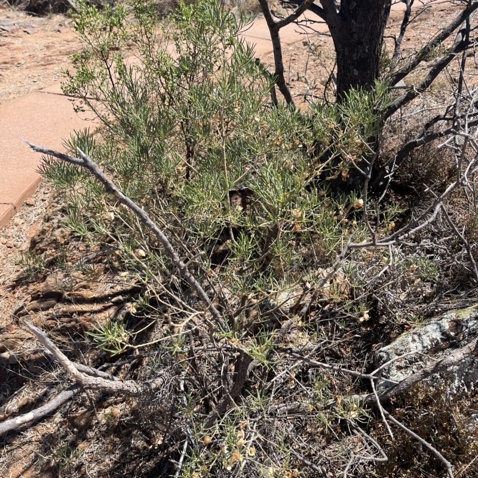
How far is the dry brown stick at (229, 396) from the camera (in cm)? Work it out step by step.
Edges: (248, 354), (210, 427)
True size ≈ 41.6 cm
Size in pixels = √((248 - 210)² + (427 - 354)²) = 82 px
Focal length ≈ 440 px
Depth = focal length × true size / size in pixels = 440 × 41.6 / 82 = 223.2 cm
